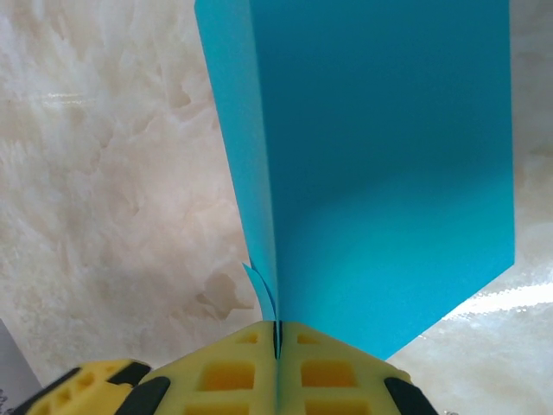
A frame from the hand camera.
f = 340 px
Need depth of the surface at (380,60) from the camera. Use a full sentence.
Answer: The camera sees the surface at (380,60) at a depth of 10.1 cm.
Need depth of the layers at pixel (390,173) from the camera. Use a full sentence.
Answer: The camera sees the layers at pixel (390,173) at a depth of 11.2 cm.
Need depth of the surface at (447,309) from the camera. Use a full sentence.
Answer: The camera sees the surface at (447,309) at a depth of 12.4 cm.
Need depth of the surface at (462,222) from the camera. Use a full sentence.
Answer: The camera sees the surface at (462,222) at a depth of 10.8 cm.
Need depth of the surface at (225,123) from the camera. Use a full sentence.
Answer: The camera sees the surface at (225,123) at a depth of 15.1 cm.
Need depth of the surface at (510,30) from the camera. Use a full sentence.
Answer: The camera sees the surface at (510,30) at a depth of 9.0 cm.
